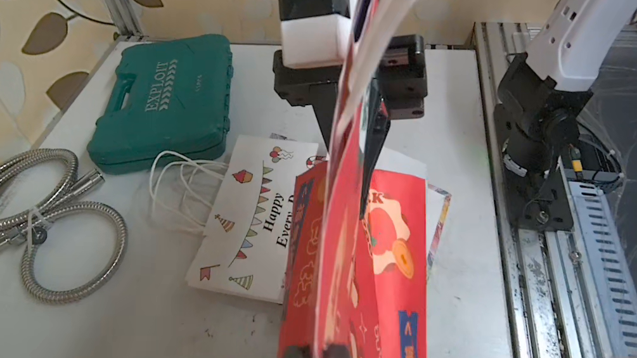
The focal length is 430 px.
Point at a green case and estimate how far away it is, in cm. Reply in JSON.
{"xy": [168, 108], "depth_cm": 63.2}
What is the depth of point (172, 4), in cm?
89.0
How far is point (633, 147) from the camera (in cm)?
56.8
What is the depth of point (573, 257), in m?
0.48
